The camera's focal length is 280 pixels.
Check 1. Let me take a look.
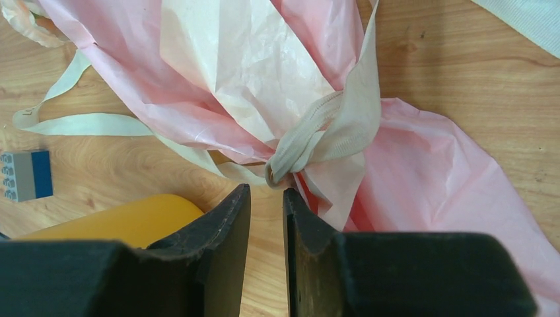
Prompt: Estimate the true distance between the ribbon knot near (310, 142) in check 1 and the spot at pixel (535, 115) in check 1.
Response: Looks like 10.5 centimeters.

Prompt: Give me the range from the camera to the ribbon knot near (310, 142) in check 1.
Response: 12.2 centimeters, roughly.

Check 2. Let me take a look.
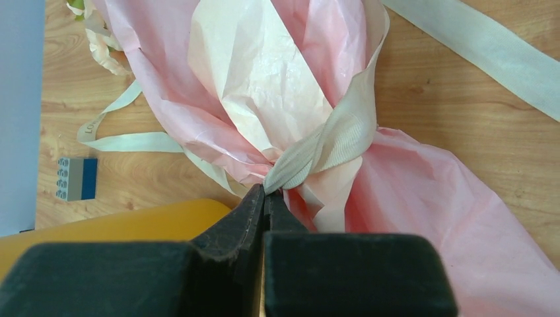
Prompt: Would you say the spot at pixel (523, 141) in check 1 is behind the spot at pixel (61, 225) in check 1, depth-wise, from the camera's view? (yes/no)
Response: no

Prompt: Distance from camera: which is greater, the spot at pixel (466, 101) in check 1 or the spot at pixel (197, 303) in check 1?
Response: The spot at pixel (466, 101) in check 1 is further away.

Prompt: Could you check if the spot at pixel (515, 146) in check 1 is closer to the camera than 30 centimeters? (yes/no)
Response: yes

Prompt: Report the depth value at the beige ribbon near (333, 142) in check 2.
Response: I'd say 12.0 centimeters.

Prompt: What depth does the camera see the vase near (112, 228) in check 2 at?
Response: The depth is 19.1 centimeters.

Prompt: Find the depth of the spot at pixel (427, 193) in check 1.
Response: The depth is 14.8 centimeters.

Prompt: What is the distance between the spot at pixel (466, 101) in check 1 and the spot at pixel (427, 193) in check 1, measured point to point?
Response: Best guess: 5.0 centimeters.

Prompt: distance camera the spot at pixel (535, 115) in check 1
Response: 12.8 centimeters or so.

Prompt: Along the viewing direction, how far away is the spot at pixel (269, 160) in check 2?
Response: It's roughly 14.0 centimeters from the lens.

